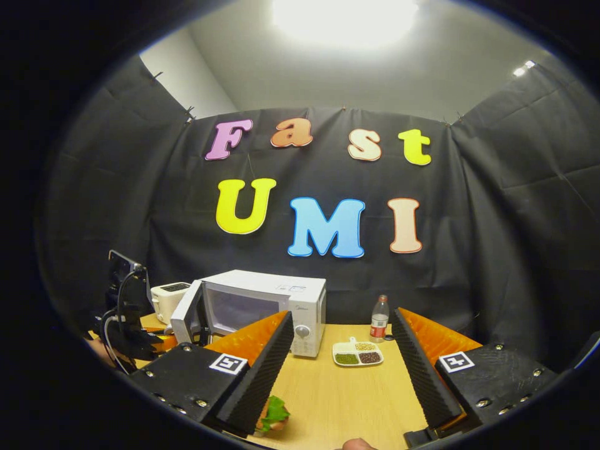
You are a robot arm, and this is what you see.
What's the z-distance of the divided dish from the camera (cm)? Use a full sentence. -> The picture puts the divided dish at a depth of 50.1 centimeters.
